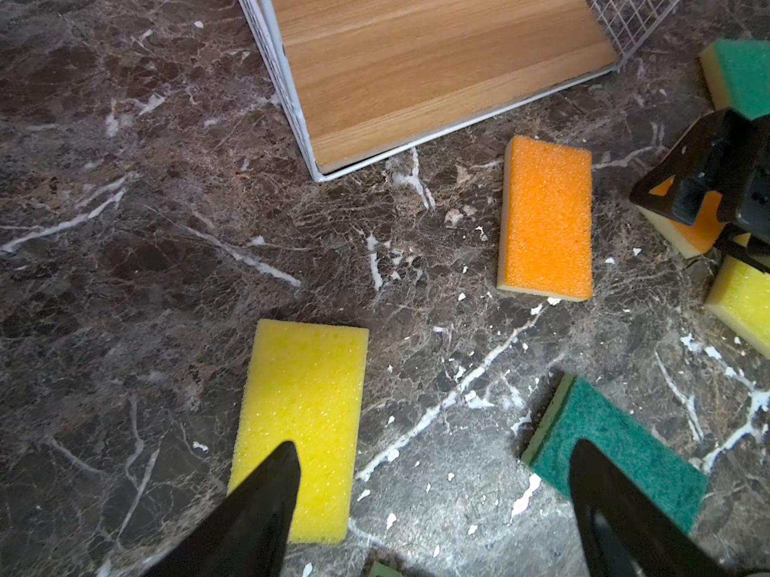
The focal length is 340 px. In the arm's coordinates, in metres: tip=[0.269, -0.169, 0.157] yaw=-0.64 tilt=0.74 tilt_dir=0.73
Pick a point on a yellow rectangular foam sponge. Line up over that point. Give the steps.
Yellow rectangular foam sponge: at (306, 372)
Where the gripper would land: (391, 402)
Gap right in the image ≈ -0.055 m
Gap up in the image ≈ 0.020 m
Image right, in the arm's axes = (cos(yaw), sin(yaw)) = (cos(-0.64), sin(-0.64)) = (0.802, -0.597)
Image up, in the arm's axes = (-sin(yaw), cos(yaw)) = (0.597, 0.802)
Move = gap right * image right + gap up * image up = -0.055 * (0.802, -0.597) + 0.020 * (0.597, 0.802) = (-0.032, 0.049) m
New position = tip + move = (0.269, -0.169) + (-0.032, 0.049) = (0.237, -0.120) m
Distance to move = sqrt((-0.032)^2 + 0.049^2) = 0.059 m
Lined up before the move (within 0.02 m)? 0.059 >= 0.02, so no
